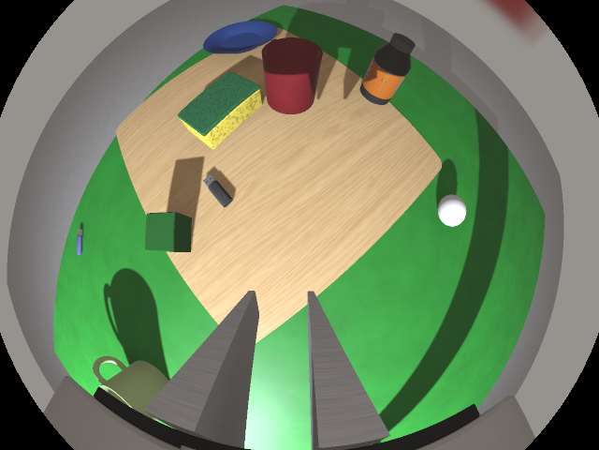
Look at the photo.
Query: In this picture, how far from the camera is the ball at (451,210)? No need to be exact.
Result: ~0.20 m
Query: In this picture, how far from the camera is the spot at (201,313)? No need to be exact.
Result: ~0.20 m
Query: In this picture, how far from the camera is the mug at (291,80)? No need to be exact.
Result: ~0.17 m
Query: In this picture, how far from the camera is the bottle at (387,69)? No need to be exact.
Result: ~0.18 m
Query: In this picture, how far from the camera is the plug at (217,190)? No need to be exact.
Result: ~0.21 m
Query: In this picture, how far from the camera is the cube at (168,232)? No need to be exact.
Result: ~0.17 m
